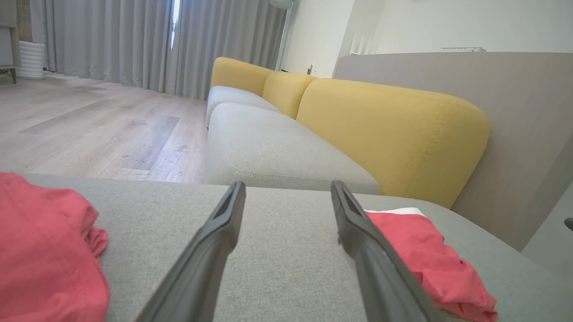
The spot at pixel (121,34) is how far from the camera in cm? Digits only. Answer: 273.0
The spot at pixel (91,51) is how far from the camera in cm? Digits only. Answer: 269.6
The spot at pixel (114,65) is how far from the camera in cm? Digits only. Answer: 283.7
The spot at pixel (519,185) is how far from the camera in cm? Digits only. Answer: 68.3
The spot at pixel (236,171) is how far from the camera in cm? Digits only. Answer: 58.0
